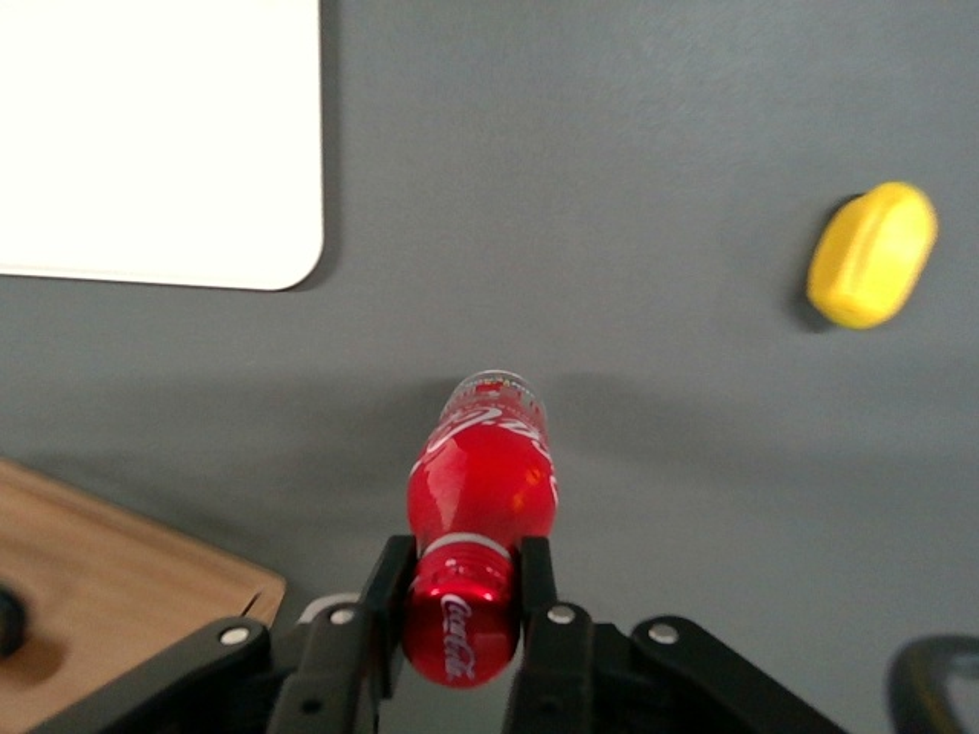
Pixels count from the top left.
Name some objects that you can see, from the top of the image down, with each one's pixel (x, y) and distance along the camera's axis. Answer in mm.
- white rectangular board: [170, 141], 351 mm
- yellow plastic object: [868, 262], 314 mm
- wooden board: [104, 587], 352 mm
- black curved handle: [920, 702], 435 mm

